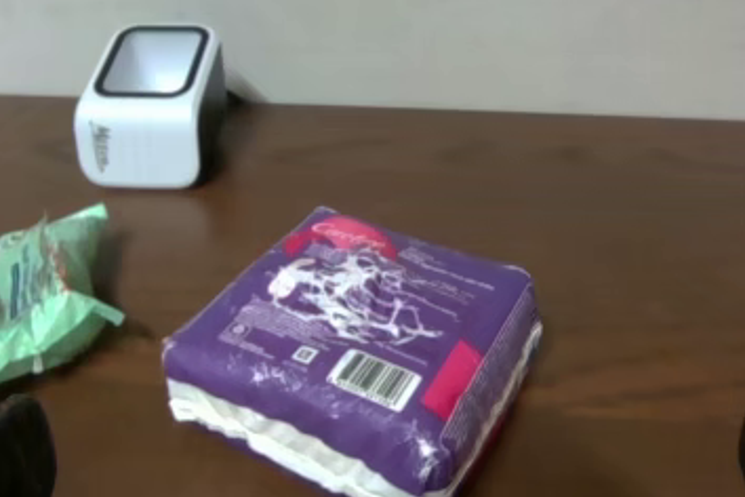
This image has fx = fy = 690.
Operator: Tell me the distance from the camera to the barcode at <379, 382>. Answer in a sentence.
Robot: The estimated depth of the barcode at <379, 382> from the camera is 25.0 centimetres.
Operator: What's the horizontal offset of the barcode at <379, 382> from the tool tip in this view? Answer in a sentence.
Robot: The horizontal offset in the image from the tool tip to the barcode at <379, 382> is 0.3 centimetres left.
